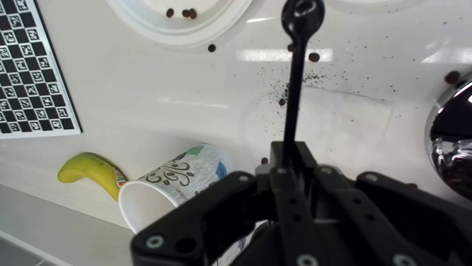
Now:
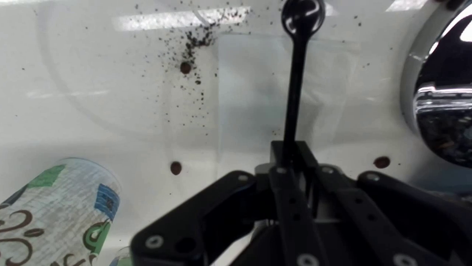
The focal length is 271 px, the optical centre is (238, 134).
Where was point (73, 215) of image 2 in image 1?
[206, 172]
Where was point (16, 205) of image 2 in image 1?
[182, 160]
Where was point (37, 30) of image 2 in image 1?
[210, 73]
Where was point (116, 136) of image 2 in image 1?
[234, 135]
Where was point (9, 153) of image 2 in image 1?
[176, 135]
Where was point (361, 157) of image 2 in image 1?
hidden
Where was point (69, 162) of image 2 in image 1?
[205, 145]
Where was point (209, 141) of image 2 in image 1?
hidden
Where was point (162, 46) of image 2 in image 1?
[271, 89]
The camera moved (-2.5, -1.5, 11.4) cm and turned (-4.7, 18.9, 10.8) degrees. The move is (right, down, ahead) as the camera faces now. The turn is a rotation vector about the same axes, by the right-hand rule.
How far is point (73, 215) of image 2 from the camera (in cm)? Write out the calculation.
Match in image 1: (206, 172)
Lens distortion: small
Without the rotation = (206, 172) rotated by (4.7, -18.9, -10.8) degrees = (116, 167)
Shift in y = 167 − 215 = -48 px
Pixels from centre = 167 − 134 = 33 px
Depth = (focal length × move down − pixels from centre × move ahead) / shift = (271 × (-1.5) − 33 × 11.4) / (-48) = (-406.5 − 376.2) / (-48) = -782.7 / (-48) = 16.3 cm
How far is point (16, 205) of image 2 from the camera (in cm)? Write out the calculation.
Match in image 1: (182, 160)
Lens distortion: small
Without the rotation = (182, 160) rotated by (4.7, -18.9, -10.8) degrees = (84, 160)
Shift in x = 84 − 16 = 68 px
Pixels from centre = 84 − 238 = -154 px
Depth = (focal length × move right − pixels from centre × move ahead) / shift = (271 × (-2.5) − (-154) × 11.4) / 68 = (-677.5 − (-1755.6)) / 68 = 1078.1 / 68 = 15.9 cm
